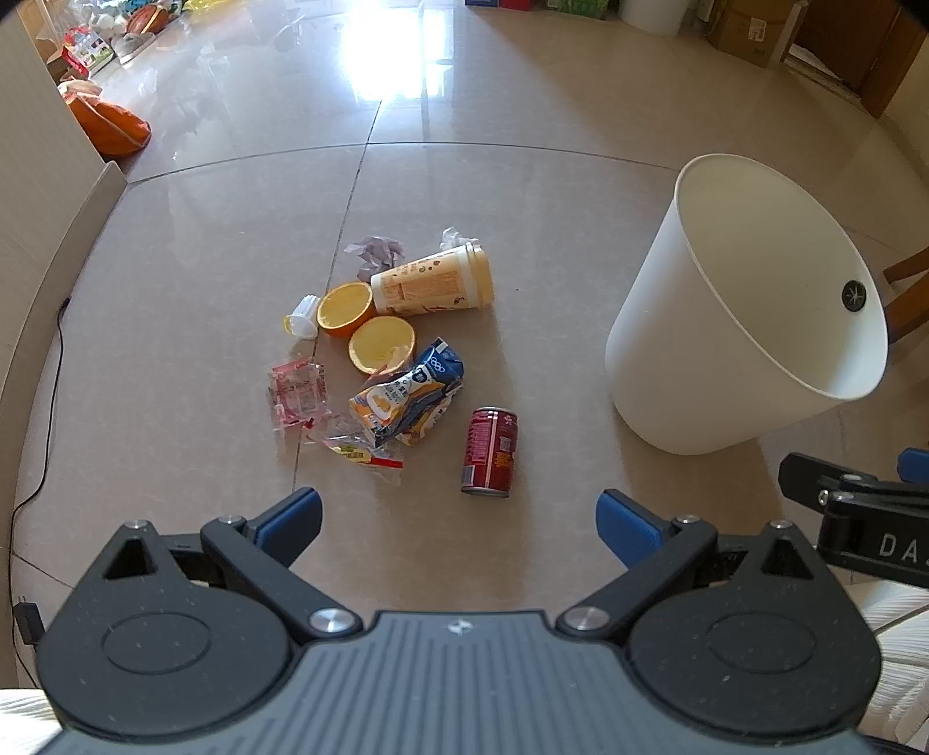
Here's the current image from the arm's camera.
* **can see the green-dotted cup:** no
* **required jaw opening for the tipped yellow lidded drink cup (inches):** 2.5
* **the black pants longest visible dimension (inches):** no black pants in view
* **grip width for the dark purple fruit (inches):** not in view
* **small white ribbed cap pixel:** (303,317)
